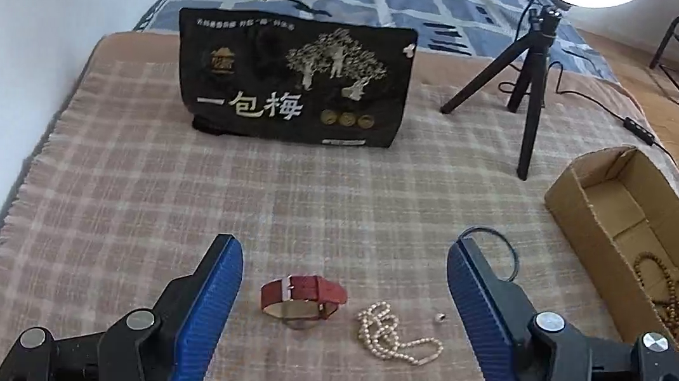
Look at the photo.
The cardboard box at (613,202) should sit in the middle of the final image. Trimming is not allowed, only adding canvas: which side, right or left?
right

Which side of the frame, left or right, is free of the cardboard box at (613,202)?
left

